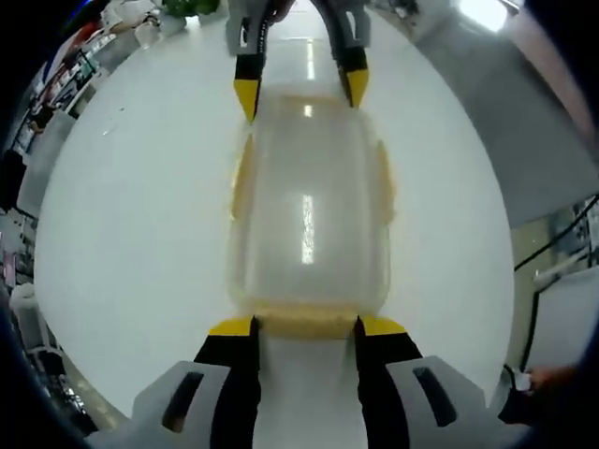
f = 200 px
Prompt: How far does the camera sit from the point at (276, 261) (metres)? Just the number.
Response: 0.130

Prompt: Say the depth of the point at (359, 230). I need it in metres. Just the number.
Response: 0.136

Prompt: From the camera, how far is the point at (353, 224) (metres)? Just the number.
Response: 0.137

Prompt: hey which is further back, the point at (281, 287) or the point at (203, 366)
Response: point at (281, 287)

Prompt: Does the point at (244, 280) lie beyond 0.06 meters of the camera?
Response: Yes.

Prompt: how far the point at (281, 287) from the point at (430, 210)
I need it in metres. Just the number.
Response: 0.132

